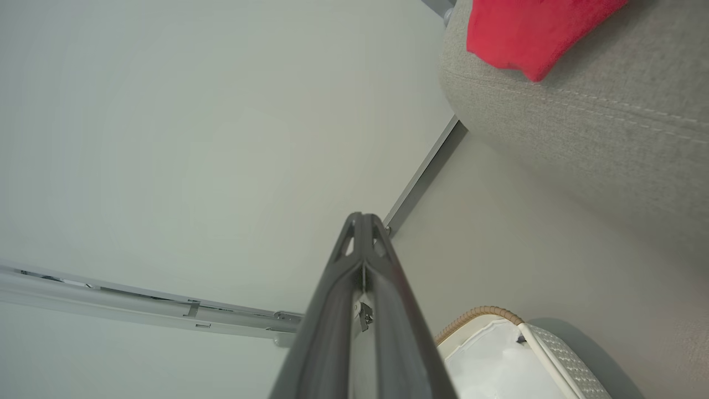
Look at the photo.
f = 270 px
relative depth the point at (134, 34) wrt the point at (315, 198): -9.9 inches
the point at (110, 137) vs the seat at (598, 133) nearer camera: The seat at (598, 133)
